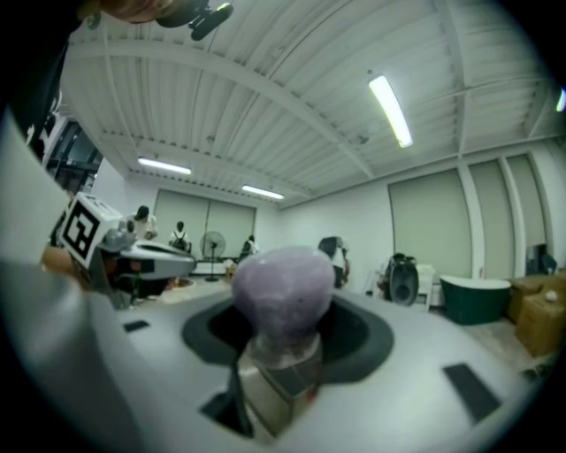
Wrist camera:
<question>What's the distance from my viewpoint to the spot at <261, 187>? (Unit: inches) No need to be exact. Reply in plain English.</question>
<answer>Along the camera's viewing axis, the spot at <261, 187> is 164 in out.</answer>
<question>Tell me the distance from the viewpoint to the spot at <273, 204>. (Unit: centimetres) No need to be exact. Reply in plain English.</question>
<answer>Relative to the camera, the spot at <273, 204> sits at a depth of 564 cm.</answer>
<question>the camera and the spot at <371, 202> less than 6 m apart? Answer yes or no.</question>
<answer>yes</answer>
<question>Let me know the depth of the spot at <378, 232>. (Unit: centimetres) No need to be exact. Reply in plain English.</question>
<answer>In camera coordinates, the spot at <378, 232> has a depth of 259 cm.</answer>
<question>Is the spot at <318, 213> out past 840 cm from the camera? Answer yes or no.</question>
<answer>no</answer>
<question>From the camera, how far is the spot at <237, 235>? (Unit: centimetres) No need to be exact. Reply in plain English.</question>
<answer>The camera is separated from the spot at <237, 235> by 484 cm.</answer>
